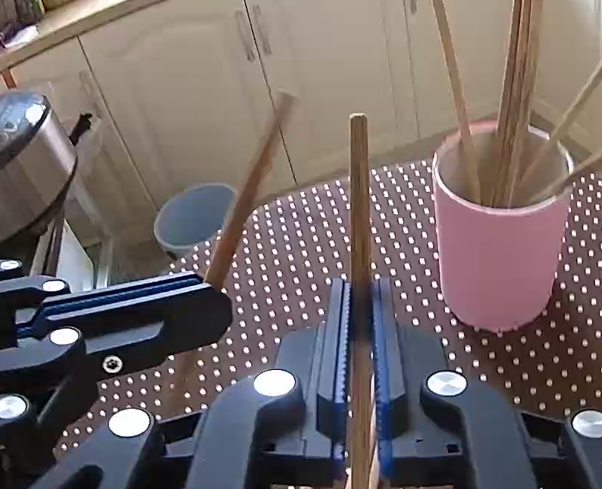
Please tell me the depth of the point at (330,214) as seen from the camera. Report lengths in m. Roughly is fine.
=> Estimated at 0.43 m.
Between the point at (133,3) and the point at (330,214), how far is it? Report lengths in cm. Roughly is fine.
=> It's about 96 cm.
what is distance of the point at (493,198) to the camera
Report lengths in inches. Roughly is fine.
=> Maybe 11 in.
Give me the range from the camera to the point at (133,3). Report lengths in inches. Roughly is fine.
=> It's roughly 41 in from the lens.
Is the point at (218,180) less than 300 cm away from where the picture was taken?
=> Yes.
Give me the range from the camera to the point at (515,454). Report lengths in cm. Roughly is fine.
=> 7 cm or so.
